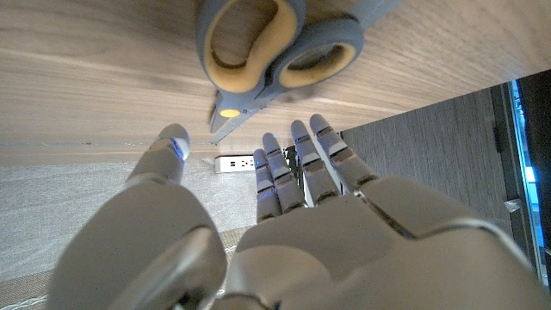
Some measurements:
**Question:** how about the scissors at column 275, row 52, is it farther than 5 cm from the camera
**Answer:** Yes.

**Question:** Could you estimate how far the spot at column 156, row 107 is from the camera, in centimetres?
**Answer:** Approx. 17.6 cm.

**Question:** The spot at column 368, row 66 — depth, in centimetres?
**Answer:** Approx. 13.7 cm.

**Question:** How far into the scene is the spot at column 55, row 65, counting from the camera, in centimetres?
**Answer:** Approx. 10.5 cm.

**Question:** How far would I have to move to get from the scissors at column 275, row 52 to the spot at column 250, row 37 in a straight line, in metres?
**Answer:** Approx. 0.016 m.

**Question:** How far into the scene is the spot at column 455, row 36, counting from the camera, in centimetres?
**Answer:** Approx. 11.2 cm.

